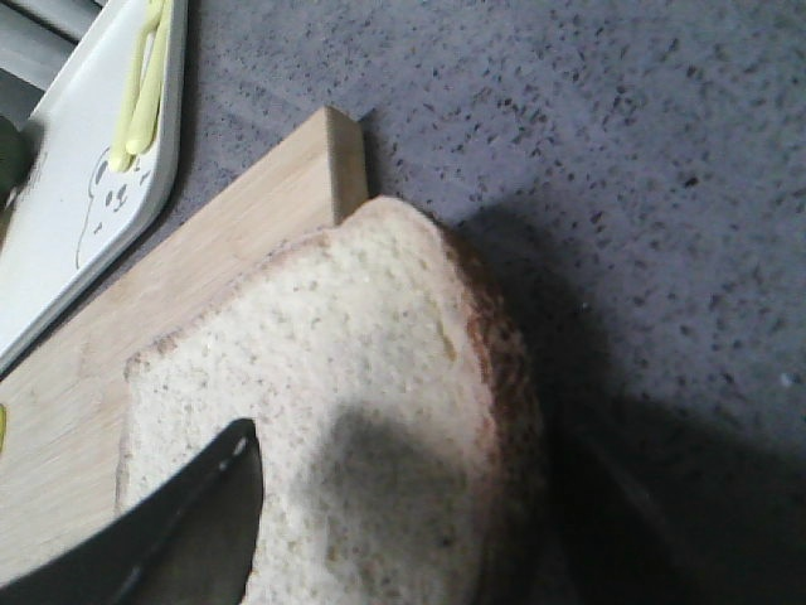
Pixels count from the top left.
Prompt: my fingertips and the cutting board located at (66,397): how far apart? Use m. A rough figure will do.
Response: 0.23m

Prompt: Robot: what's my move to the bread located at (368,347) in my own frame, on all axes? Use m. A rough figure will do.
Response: left: 0.01m, up: 0.01m, forward: 0.02m

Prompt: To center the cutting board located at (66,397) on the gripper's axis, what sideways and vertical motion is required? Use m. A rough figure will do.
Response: left: 0.16m, down: 0.08m

